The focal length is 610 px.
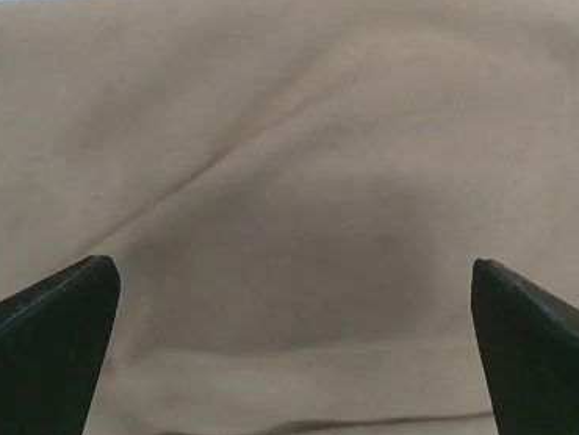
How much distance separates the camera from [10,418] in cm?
10.2

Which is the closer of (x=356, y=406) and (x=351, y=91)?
(x=351, y=91)

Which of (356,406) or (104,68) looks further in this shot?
(356,406)

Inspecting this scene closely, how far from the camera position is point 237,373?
0.621 feet

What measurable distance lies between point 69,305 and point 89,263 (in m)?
0.017

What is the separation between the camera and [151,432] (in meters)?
0.193

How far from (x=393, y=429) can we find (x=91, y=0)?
155mm

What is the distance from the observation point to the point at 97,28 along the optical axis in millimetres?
168

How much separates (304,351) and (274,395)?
17 millimetres

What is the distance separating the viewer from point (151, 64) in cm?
17.0

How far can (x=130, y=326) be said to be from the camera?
0.186 m

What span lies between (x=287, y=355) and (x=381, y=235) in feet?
0.152

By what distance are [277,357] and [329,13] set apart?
10.3 cm

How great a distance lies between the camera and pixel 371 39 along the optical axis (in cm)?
16.9

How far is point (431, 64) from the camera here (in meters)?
0.170

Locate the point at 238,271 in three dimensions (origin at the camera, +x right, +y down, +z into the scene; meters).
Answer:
(-0.015, 0.016, 0.183)

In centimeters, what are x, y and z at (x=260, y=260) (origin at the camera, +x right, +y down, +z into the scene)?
(-0.8, 1.2, 18.2)

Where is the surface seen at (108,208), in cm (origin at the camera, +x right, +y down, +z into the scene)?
(-5.2, -0.3, 17.9)

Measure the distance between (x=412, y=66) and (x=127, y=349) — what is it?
4.65 inches

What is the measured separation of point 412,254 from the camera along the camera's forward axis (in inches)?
7.16
